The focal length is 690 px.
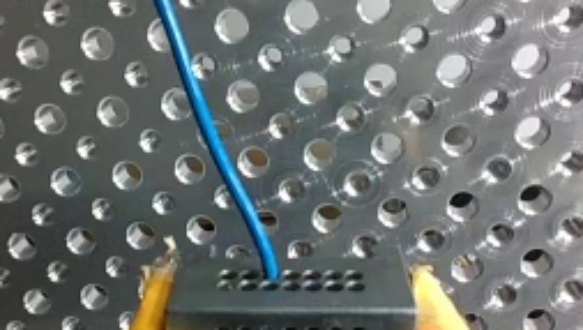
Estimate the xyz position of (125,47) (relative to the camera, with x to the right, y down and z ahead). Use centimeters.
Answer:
(-4.8, -3.4, 20.3)

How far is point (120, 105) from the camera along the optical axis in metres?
0.209

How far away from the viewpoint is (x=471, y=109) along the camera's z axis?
7.78 inches

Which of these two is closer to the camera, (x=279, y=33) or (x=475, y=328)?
(x=279, y=33)

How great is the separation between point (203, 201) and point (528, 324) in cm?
10.8

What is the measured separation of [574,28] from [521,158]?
1.47 inches

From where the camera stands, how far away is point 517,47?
192 mm

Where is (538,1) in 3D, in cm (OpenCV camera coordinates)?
(6.5, -4.3, 18.8)

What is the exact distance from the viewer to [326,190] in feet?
0.685

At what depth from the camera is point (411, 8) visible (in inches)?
7.55

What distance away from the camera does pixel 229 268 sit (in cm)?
12.5

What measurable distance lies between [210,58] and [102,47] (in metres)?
0.032

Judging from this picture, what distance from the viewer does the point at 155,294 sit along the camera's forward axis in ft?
0.406

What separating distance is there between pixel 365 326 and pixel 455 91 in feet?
0.332

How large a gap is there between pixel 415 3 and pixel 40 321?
0.158 m

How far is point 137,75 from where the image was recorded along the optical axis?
20.7 centimetres

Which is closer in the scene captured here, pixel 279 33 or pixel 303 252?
pixel 279 33

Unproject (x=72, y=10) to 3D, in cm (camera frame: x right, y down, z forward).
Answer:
(-6.3, -4.4, 20.1)

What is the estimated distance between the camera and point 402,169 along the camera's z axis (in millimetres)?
205

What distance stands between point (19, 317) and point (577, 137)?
0.185m
